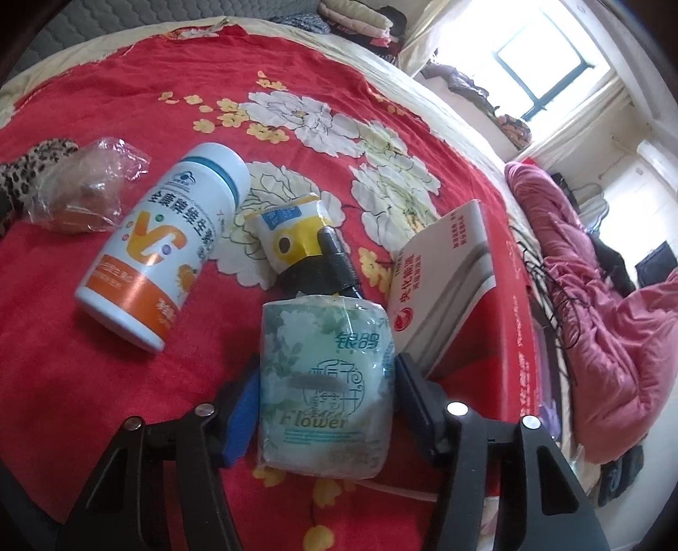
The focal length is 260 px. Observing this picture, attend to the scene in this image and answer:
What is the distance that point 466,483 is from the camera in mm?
44

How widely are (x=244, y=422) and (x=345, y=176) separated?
0.696 ft

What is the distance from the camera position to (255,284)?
0.141 m

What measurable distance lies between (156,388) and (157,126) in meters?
0.201

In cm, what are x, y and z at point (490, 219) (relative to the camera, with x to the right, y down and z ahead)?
(10.6, -4.8, 15.0)

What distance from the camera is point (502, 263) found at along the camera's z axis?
0.128 metres

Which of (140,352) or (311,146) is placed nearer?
(140,352)

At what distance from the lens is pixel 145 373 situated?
92mm

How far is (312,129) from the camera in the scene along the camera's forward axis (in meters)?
0.255

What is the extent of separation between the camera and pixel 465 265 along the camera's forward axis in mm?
131

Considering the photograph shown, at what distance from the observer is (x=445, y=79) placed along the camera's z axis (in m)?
1.796

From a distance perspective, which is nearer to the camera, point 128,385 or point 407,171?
point 128,385

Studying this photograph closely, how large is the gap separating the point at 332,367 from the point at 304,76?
0.471 meters

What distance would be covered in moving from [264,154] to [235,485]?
22.7cm

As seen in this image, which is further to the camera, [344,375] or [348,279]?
[348,279]

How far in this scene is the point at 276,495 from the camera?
9.0 cm

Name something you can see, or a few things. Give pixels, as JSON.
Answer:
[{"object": "pink quilt", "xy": [593, 305]}]

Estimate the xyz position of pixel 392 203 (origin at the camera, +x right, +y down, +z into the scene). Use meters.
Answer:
(0.059, -0.088, 0.252)
